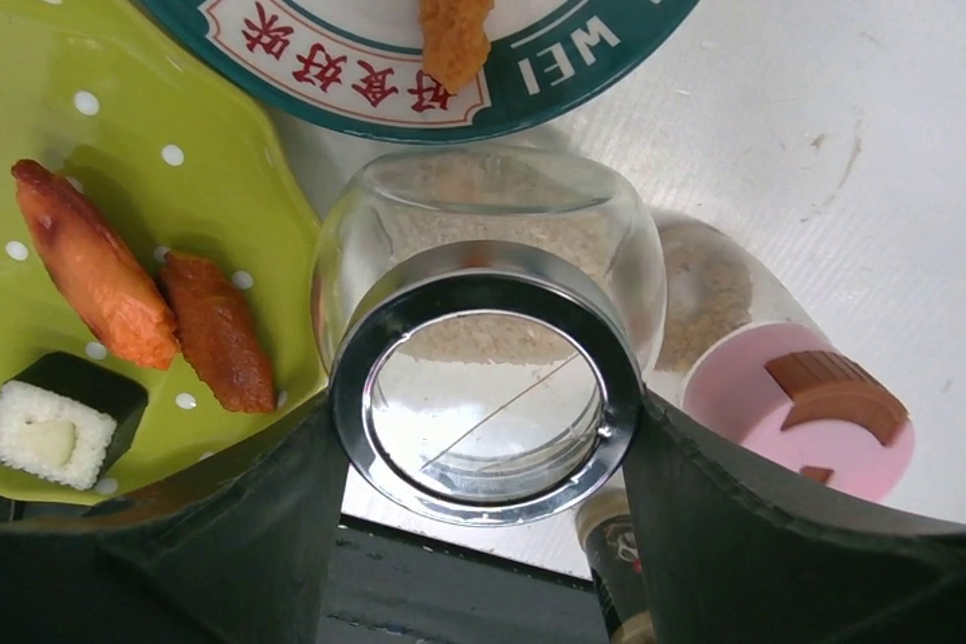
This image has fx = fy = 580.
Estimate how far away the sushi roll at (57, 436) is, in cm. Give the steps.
Physical size ~ 4.6 cm
Edge pixels: (42, 477), (86, 361)
Apparent size = sqrt((86 - 42)**2 + (477 - 361)**2) = 124 px
Depth = focal length * physical size / apparent size = 580 * 4.6 / 124 = 21.5 cm
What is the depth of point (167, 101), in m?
0.186
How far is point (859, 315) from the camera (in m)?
0.246
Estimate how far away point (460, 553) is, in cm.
29.4
